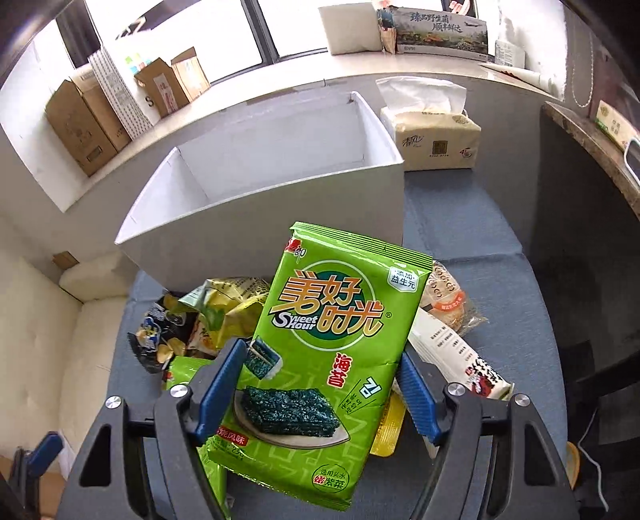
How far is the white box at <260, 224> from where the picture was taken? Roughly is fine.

roughly 19 centimeters

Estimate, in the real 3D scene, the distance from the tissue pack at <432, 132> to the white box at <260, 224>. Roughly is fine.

roughly 26 centimeters

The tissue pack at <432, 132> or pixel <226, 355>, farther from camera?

the tissue pack at <432, 132>

